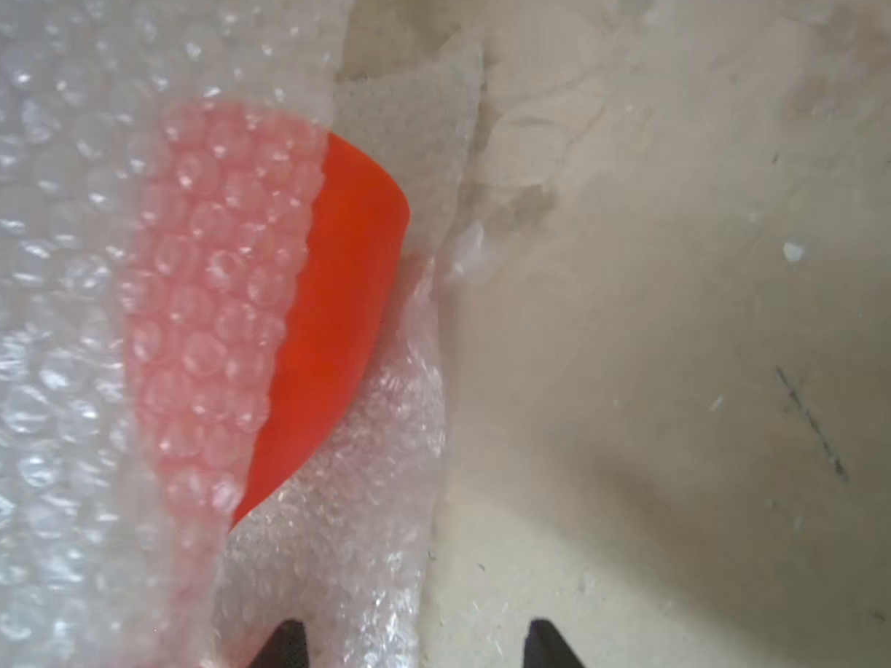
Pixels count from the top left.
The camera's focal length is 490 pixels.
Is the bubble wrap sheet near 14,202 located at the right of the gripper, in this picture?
No.
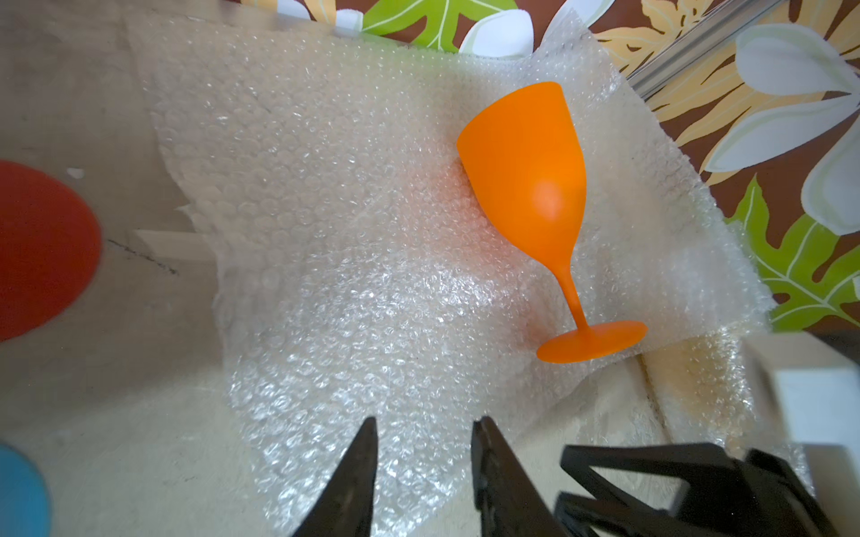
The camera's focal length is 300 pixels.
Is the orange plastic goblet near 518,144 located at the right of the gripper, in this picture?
Yes.
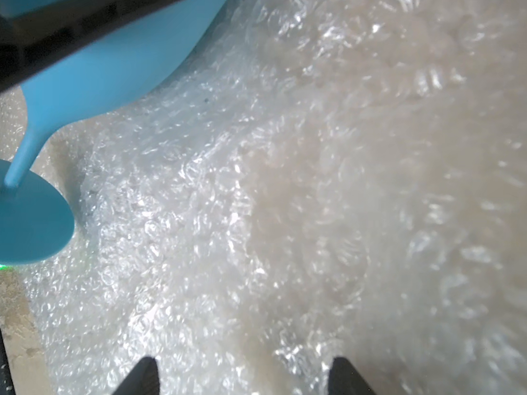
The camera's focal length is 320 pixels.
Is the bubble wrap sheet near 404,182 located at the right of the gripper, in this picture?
Yes.
